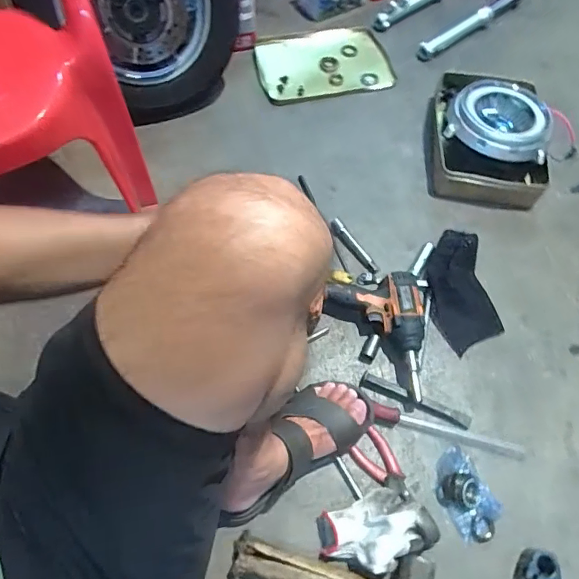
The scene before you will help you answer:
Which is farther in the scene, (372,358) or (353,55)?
(353,55)

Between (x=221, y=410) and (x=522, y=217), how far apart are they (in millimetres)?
823

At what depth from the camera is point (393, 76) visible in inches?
43.27

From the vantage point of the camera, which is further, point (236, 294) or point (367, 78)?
point (367, 78)

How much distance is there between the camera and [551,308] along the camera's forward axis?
825 millimetres

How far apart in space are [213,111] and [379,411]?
735mm

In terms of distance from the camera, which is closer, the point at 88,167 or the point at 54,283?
the point at 54,283

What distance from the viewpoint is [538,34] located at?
1.215m

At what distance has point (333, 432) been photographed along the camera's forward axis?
0.653 meters

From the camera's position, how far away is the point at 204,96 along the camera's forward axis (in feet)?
3.285

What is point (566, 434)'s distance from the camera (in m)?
0.710

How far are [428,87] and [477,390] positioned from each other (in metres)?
0.725

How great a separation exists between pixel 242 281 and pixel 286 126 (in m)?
0.862

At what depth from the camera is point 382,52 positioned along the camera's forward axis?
44.59 inches

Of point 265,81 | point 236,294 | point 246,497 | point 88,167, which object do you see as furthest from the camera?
point 265,81

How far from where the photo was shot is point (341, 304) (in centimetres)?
77.4

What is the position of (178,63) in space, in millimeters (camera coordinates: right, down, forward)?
(-231, -469, 943)

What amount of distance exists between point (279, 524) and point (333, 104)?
869mm

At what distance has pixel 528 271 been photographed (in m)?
0.857

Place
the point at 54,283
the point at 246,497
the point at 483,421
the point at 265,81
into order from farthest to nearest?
1. the point at 265,81
2. the point at 483,421
3. the point at 246,497
4. the point at 54,283

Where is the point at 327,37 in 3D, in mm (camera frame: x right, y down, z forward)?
(93, -614, 1108)

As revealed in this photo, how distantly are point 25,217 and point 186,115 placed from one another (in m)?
0.690

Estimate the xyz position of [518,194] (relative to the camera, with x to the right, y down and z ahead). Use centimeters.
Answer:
(45.4, -18.9, 90.4)
